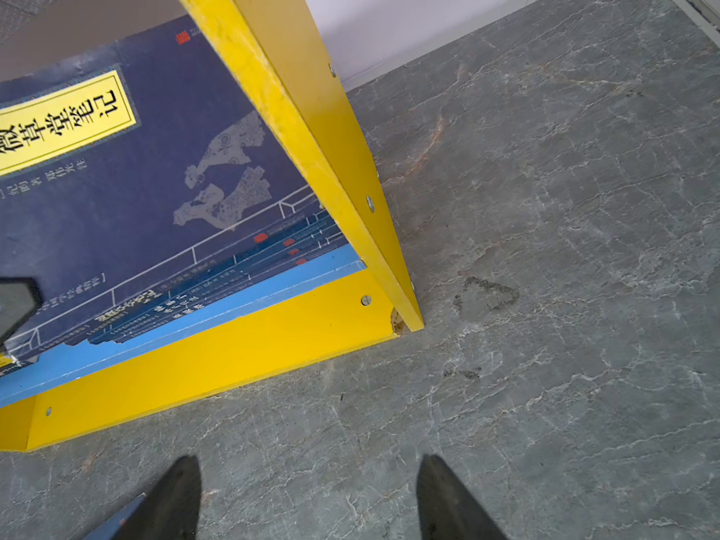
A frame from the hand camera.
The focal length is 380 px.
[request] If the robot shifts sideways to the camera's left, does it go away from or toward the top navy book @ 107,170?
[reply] Toward.
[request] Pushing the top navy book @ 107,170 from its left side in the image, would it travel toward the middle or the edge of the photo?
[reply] The middle.
